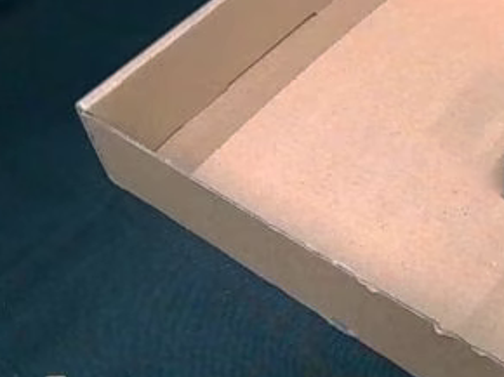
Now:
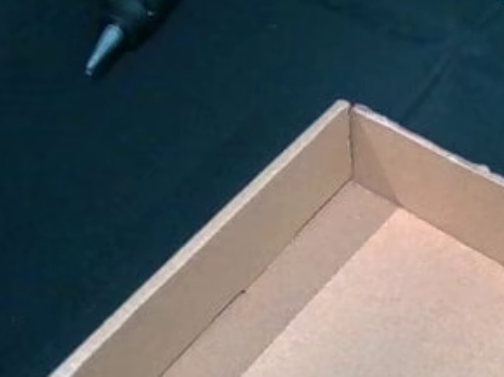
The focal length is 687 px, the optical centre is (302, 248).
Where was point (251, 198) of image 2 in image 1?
out of view
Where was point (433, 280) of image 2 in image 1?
[457, 5]
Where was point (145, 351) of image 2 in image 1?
[250, 26]
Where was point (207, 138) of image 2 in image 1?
out of view
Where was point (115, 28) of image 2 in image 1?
out of view
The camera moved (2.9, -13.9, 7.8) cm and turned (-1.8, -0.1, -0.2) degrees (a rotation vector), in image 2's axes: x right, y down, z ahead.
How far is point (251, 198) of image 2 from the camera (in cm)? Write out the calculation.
Same point in image 1: out of view, so can't triangulate
Depth by eye ≈ 22.5 cm
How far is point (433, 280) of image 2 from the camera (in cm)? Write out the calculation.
Same point in image 1: (457, 5)
Lens distortion: small
With the camera's turn undone = (457, 5) rotated by (1.8, 0.1, 0.2) degrees = (461, -19)
Disparity in y = -19 - 280 = -299 px
Pixels from centre = -19 - 248 = -267 px
Depth = (focal length × move down - pixels from centre × move ahead) / disparity = (687 × (-13.9) - (-267) × 7.8) / (-299) = (-9549.3 - (-2082.6)) / (-299) = -7466.7 / (-299) = 25.0 cm
